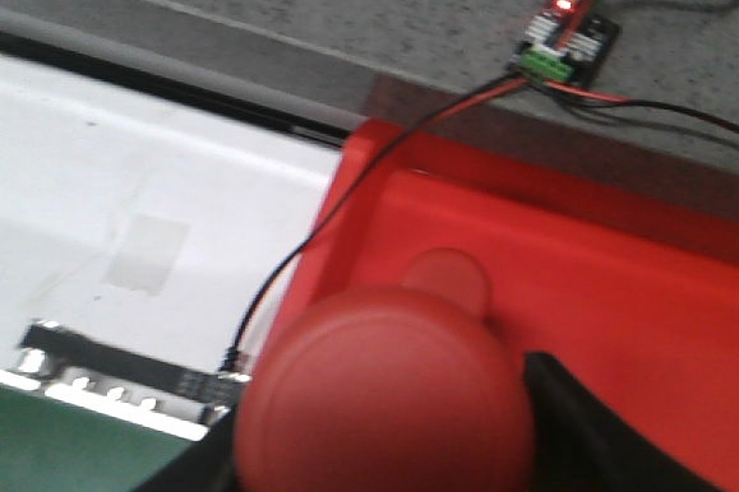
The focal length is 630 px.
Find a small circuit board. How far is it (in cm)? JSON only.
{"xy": [574, 65], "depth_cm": 26.1}
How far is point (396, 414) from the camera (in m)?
0.07
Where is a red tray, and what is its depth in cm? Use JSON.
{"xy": [677, 310], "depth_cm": 33.2}
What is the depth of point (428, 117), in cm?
28.2
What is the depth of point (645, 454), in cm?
8.1
